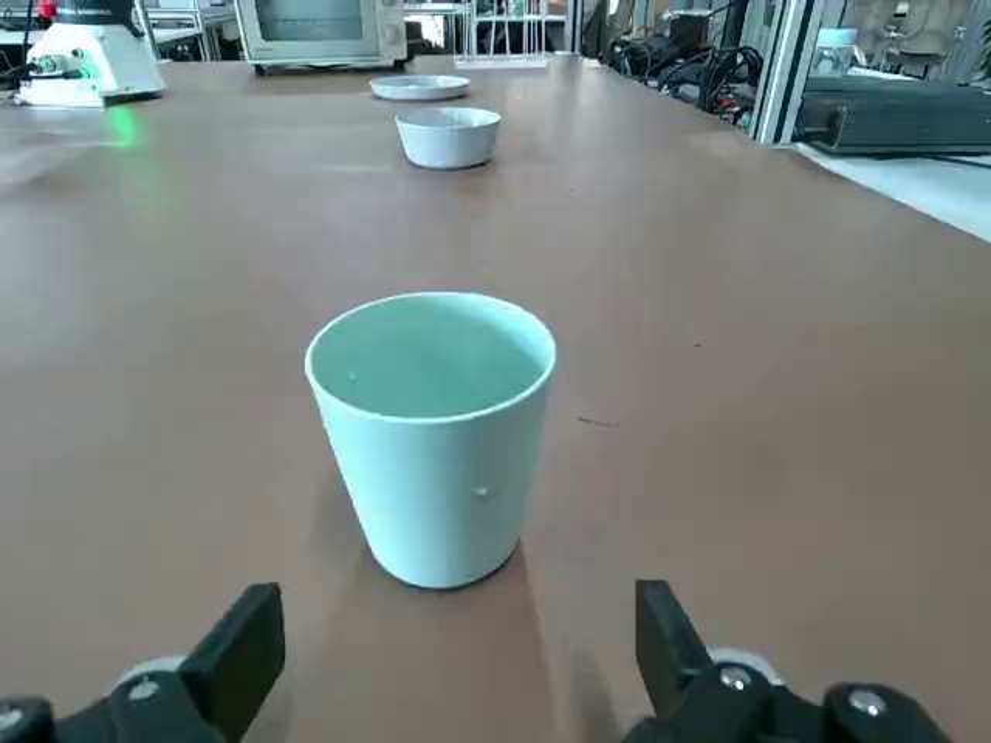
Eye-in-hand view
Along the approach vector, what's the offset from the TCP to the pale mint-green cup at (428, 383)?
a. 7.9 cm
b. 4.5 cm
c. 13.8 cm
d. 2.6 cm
a
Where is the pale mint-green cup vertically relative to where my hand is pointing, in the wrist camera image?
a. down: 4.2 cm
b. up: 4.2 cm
b
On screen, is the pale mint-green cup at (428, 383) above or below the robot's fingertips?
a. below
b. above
b
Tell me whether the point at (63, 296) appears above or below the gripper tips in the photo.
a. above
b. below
a
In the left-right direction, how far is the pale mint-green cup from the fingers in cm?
Left: 1.8 cm.
